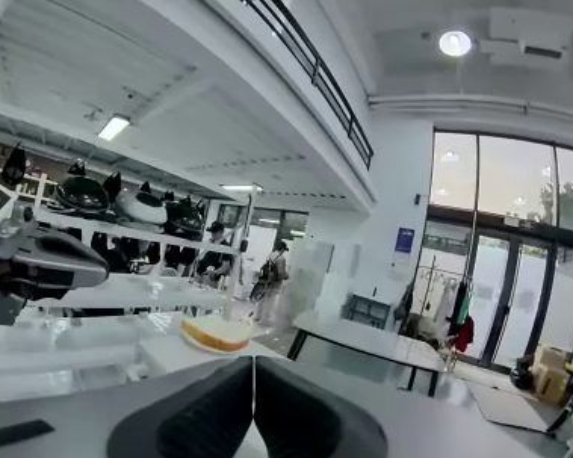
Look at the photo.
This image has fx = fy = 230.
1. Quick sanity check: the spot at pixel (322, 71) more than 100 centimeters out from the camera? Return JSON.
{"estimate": true}
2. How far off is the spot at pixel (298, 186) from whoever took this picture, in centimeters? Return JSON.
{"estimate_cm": 471.6}
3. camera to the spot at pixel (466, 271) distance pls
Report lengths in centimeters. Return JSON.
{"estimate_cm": 347.9}
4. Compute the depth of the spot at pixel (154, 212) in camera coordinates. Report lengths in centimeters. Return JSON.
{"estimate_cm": 122.8}
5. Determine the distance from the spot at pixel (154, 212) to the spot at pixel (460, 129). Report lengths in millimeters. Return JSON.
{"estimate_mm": 5440}
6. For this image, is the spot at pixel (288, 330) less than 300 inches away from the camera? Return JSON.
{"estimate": true}
